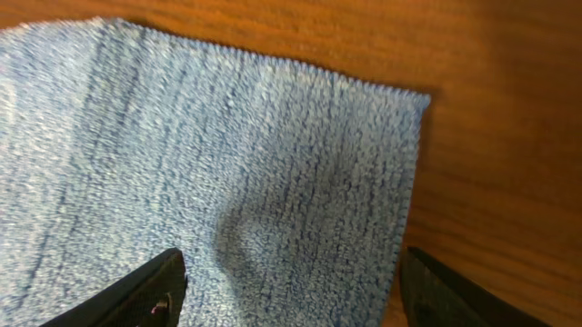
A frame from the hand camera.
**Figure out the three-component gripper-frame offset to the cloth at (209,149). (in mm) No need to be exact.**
31 millimeters left; 27 millimeters up; 36 millimeters forward

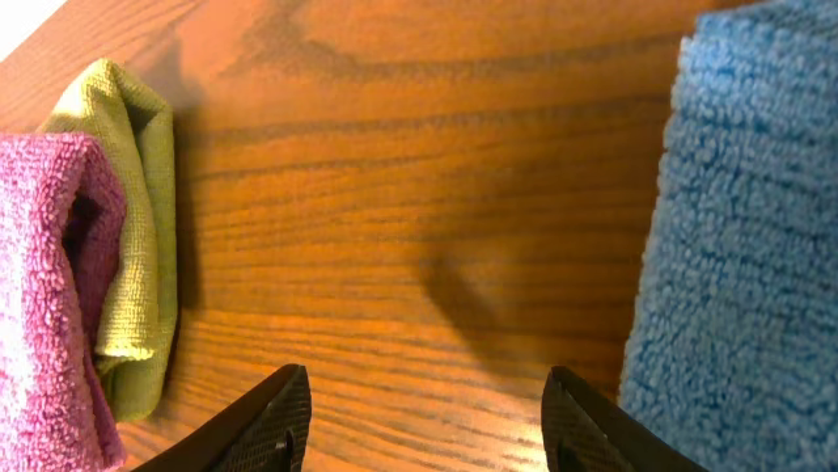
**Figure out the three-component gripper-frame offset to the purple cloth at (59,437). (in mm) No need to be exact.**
134 millimeters left; 64 millimeters down; 37 millimeters forward

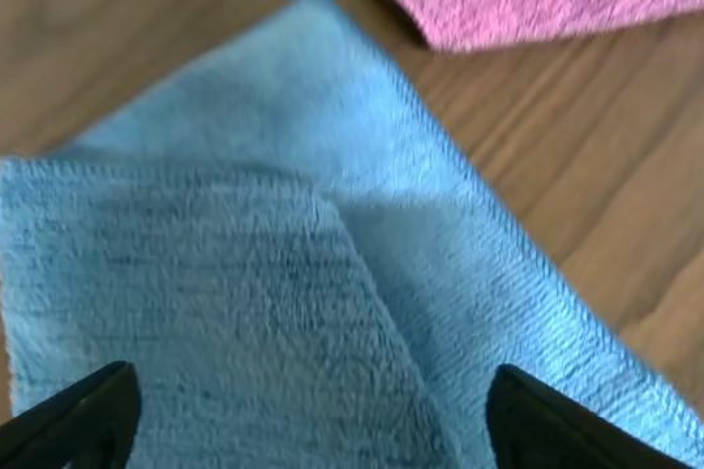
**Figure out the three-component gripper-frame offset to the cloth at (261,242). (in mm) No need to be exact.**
13 millimeters left; 17 millimeters up; 38 millimeters forward

